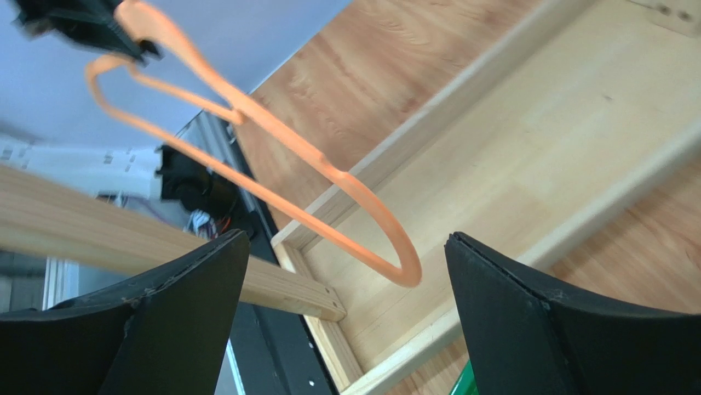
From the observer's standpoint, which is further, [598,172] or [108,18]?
[598,172]

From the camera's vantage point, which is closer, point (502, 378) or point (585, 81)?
point (502, 378)

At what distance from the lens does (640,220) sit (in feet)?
1.133

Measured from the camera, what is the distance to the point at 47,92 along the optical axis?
673 mm

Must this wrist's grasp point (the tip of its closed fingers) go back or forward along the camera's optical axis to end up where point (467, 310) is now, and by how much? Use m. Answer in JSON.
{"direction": "back", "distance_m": 0.028}

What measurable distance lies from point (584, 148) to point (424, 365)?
299 mm

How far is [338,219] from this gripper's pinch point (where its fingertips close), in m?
0.361

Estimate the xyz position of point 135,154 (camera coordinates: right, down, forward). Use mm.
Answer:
(-310, -61, 516)

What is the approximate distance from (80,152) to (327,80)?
1.340ft

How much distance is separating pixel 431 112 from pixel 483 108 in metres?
0.076

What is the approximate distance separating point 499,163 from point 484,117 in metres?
0.074

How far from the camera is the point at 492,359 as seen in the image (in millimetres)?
101

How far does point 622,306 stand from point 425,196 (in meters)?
0.397

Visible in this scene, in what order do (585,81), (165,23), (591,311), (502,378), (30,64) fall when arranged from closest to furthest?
(591,311) < (502,378) < (165,23) < (585,81) < (30,64)

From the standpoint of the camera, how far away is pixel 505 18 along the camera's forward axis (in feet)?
1.716

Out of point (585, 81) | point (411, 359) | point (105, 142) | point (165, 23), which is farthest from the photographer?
point (105, 142)

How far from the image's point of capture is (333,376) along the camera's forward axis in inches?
15.00

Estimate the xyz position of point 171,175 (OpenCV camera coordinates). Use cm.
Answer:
(-25.6, -3.0, 51.7)

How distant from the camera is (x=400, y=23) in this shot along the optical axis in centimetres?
63.1

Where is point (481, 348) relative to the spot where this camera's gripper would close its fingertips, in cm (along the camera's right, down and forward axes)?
(4.3, 3.0, -4.0)

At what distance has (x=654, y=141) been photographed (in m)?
0.362

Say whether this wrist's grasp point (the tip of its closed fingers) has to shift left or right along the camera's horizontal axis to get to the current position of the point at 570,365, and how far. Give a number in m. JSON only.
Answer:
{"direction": "right", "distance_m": 0.042}

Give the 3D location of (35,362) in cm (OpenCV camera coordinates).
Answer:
(-4.8, 2.6, 5.4)

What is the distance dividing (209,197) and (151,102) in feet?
1.175

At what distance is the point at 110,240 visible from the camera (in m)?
0.211

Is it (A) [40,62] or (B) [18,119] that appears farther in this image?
(B) [18,119]

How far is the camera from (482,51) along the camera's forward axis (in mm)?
521
